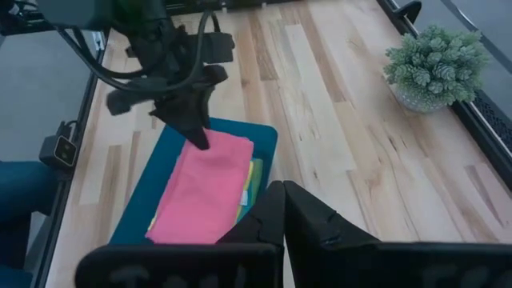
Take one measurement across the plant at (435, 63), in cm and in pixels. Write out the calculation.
Real span: about 12.0 cm
Edges: (429, 103), (441, 28)
Apparent span = sqrt((441 - 429)^2 + (103 - 28)^2) = 76 px
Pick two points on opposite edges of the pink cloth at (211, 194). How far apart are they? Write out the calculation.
Real span: about 9.7 cm
Edges: (170, 178), (237, 205)
Apparent span = sqrt((237 - 170)^2 + (205 - 178)^2) = 72 px
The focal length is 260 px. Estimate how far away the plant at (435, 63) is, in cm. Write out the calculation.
Distance = focal length * real span / apparent span = 260 * 12.0 / 76 = 41.1 cm
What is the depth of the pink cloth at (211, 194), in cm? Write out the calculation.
Distance = focal length * real span / apparent span = 260 * 9.7 / 72 = 35.0 cm
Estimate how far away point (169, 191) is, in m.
0.34
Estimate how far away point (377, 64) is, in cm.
57.7
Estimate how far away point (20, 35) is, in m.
0.69
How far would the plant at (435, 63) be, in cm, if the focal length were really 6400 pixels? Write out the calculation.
Distance = focal length * real span / apparent span = 6400 * 12.0 / 76 = 1010.5 cm
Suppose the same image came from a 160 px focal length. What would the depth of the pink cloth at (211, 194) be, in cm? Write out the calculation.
Distance = focal length * real span / apparent span = 160 * 9.7 / 72 = 21.6 cm
